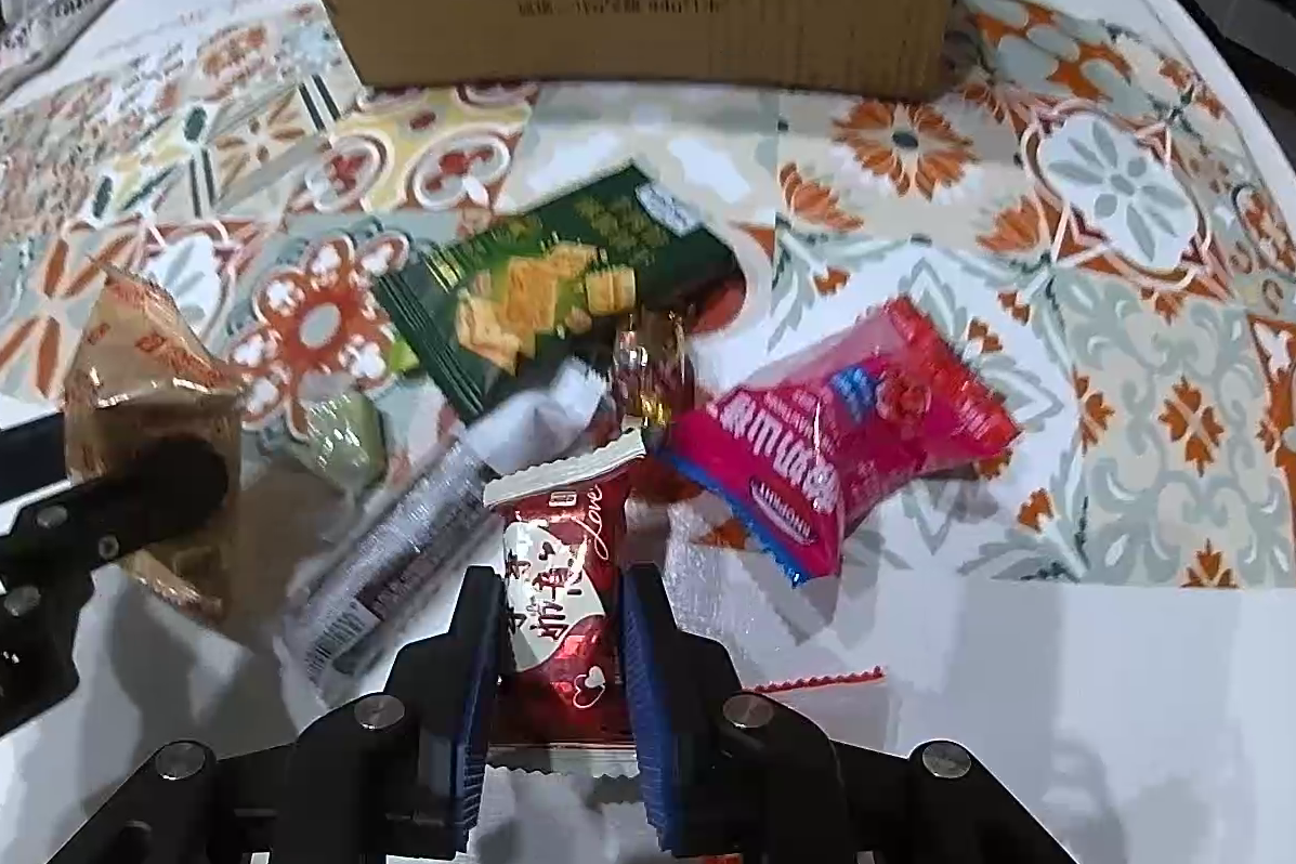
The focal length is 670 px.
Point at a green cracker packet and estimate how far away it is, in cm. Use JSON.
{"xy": [550, 299], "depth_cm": 16.3}
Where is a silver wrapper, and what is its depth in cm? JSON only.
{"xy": [409, 537], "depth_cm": 14.9}
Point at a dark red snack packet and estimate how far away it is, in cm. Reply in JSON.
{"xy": [564, 589], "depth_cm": 10.8}
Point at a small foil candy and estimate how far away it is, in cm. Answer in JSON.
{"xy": [652, 364], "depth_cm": 15.4}
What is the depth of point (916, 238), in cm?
17.8
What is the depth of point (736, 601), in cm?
14.3
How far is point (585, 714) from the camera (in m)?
0.097
